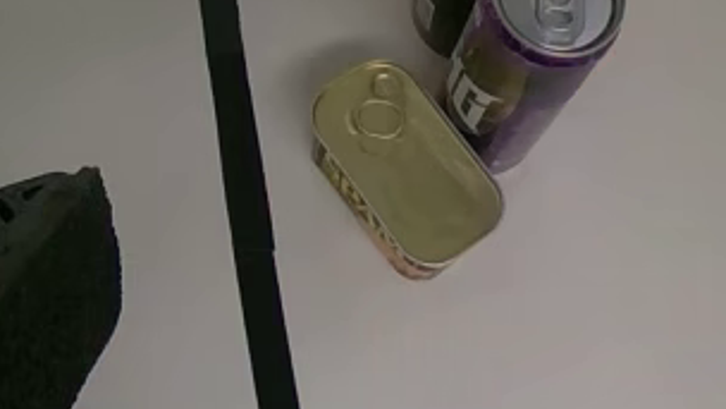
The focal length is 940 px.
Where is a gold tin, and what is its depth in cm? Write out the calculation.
Position in the image: (407, 166)
Edge pixels: (334, 77), (465, 251)
Span in pixels = sqrt((465 - 334)**2 + (251 - 77)**2) = 218 px
Actual span ~ 10.2 cm
Distance = focal length * actual span / span in pixels = 940 * 10.2 / 218 = 44.0 cm
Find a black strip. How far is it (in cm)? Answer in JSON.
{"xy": [244, 185], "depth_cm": 46.4}
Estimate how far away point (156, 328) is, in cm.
43.3
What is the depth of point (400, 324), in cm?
45.8
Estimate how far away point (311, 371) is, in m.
0.44
